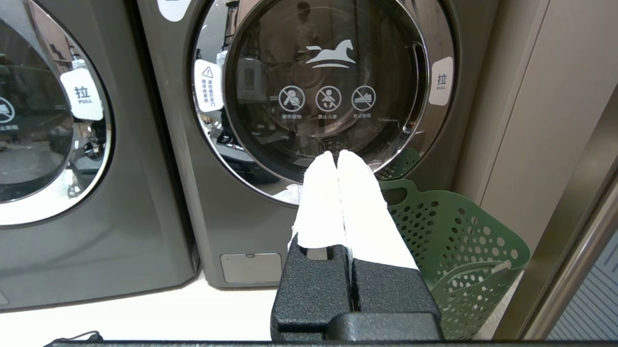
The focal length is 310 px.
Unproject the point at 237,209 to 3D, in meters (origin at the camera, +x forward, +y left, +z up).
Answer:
(0.749, 0.170, -0.082)

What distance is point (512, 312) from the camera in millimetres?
596

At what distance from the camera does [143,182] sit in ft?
2.35

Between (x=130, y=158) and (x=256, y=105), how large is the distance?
30.6 centimetres

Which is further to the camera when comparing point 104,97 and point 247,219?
point 247,219

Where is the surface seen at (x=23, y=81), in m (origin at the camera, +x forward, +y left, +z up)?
(0.572, 0.525, 0.173)

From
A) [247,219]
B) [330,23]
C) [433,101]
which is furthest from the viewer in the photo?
[247,219]

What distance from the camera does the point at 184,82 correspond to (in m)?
0.59

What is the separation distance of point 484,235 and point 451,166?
7.02 inches

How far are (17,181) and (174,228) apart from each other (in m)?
0.33

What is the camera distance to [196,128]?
25.23 inches

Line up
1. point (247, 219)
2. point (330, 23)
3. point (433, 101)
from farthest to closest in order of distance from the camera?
point (247, 219) > point (433, 101) > point (330, 23)

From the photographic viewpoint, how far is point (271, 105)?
0.63m

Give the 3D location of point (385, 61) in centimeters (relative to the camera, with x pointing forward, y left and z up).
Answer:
(62.0, -15.1, 22.5)

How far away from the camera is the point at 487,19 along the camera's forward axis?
604 mm

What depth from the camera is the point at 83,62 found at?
1.871 ft

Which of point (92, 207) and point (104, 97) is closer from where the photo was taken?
point (104, 97)

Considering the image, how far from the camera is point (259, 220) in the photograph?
0.77 meters

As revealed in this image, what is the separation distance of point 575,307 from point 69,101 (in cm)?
94.2

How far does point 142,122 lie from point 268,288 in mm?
557

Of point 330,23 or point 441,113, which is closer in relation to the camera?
point 330,23

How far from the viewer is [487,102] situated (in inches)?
27.90

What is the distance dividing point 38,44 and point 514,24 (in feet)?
2.92
